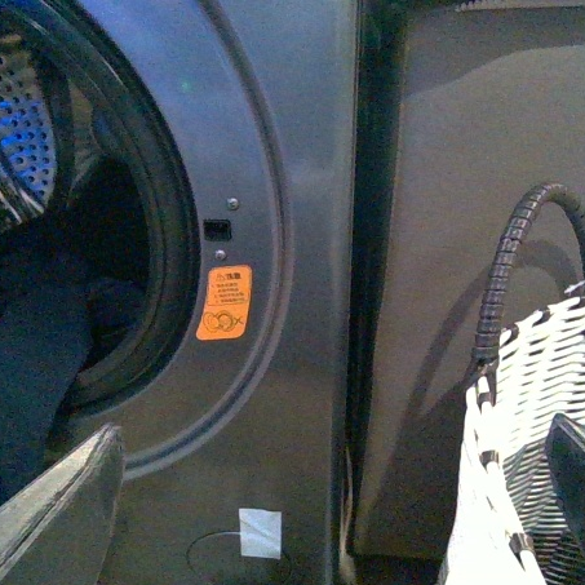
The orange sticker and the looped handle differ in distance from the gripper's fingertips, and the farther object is the orange sticker.
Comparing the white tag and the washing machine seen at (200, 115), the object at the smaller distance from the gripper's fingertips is the washing machine.
